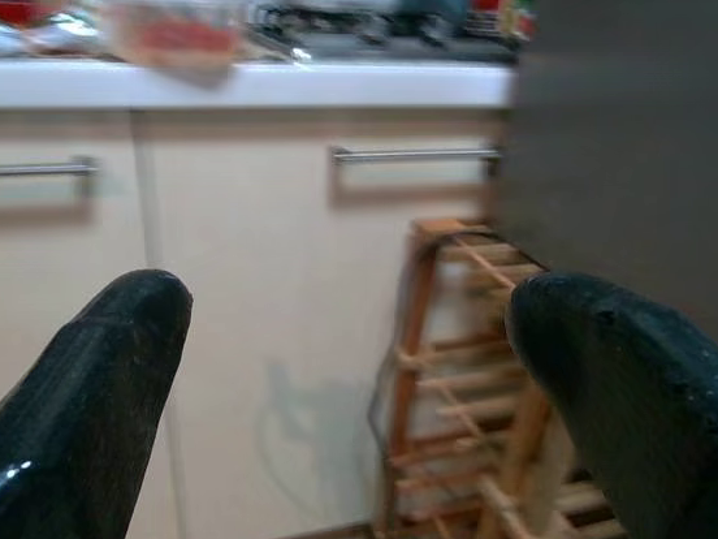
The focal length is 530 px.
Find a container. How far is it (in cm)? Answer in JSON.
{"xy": [150, 26], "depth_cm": 43.6}
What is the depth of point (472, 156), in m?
0.577
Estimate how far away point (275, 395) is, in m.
0.668
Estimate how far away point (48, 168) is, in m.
0.478
